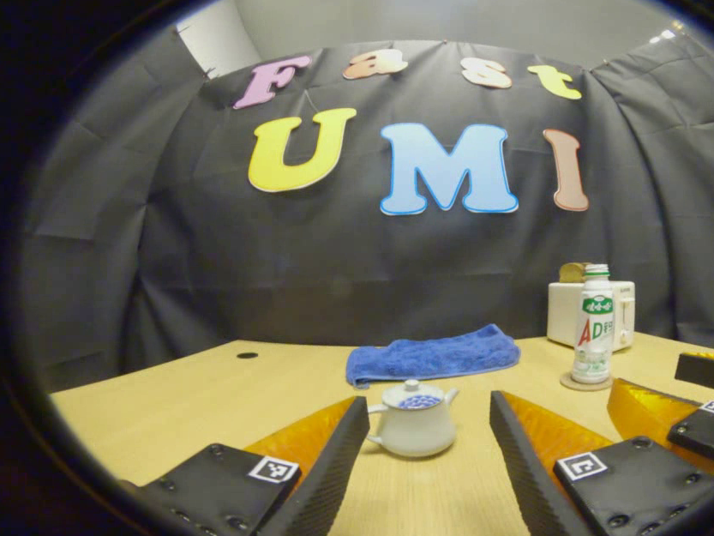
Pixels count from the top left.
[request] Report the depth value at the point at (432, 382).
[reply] Approximately 427 mm
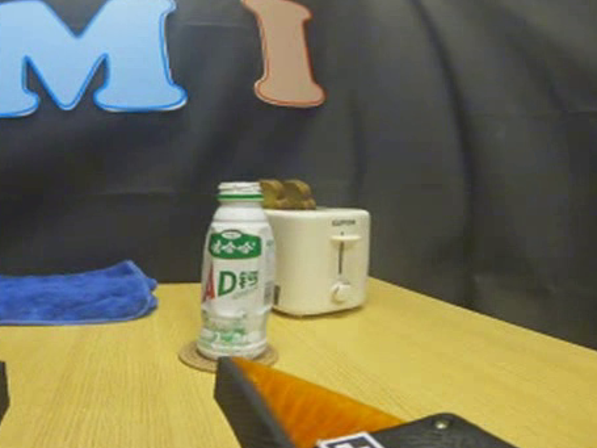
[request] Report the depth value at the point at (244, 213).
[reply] Approximately 341 mm
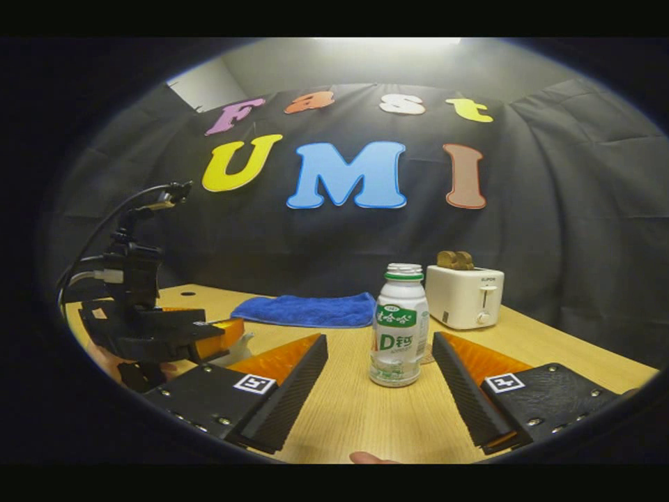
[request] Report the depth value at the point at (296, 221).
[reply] Approximately 626 mm
